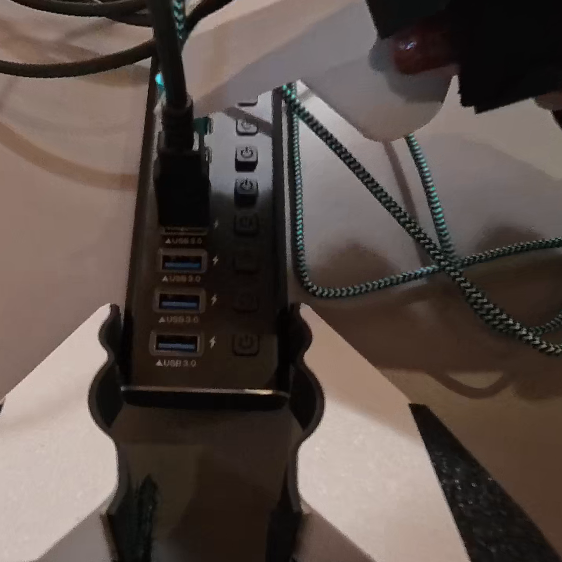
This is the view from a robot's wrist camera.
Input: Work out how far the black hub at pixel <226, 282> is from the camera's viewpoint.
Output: about 135 millimeters
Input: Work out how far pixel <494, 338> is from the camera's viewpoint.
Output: about 166 millimeters
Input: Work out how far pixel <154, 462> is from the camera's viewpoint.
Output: about 128 millimeters
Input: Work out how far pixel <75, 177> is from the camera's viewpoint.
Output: about 176 millimeters
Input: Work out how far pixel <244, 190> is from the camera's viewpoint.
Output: about 150 millimeters
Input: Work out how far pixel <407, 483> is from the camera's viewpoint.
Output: about 75 millimeters
